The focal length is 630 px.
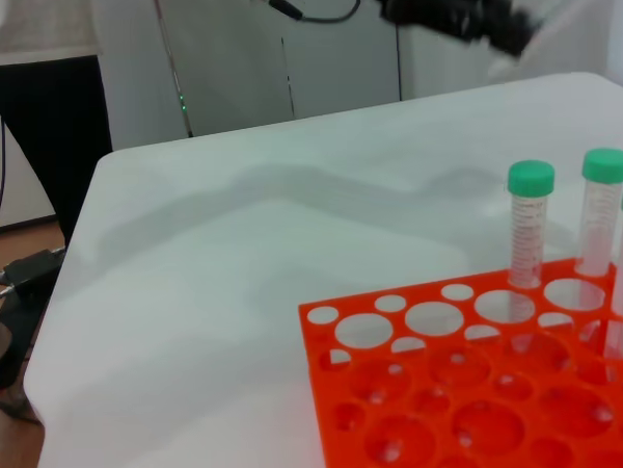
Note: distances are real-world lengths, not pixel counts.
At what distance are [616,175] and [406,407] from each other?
0.149 meters

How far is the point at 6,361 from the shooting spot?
154.9cm

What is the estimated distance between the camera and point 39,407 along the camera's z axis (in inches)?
15.35

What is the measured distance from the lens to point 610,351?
1.030 ft

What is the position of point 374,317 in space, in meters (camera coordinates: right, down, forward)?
(0.039, 0.052, 0.391)

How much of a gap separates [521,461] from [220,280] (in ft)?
0.944

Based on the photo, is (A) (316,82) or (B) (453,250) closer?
(B) (453,250)

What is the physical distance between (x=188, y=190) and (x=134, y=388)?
27.4 centimetres

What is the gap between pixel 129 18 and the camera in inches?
68.58

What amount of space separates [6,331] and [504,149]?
139.6 cm

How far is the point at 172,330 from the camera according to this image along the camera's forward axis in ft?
1.450

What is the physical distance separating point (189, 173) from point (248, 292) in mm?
238

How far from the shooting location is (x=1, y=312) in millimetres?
1683

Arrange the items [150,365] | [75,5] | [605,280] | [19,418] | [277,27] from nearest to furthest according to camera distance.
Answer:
[605,280]
[150,365]
[75,5]
[19,418]
[277,27]

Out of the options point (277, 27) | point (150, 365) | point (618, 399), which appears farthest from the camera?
point (277, 27)

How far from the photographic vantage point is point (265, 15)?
1.799 m

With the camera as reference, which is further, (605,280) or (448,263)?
(448,263)

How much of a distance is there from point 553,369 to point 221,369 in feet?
0.662

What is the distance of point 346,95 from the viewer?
6.303ft

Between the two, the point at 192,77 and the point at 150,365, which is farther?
the point at 192,77

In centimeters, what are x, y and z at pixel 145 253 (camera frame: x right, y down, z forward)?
(-14.1, 1.6, 53.5)

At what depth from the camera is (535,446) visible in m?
0.260

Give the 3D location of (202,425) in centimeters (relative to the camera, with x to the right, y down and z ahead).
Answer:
(-6.2, 11.0, 36.3)
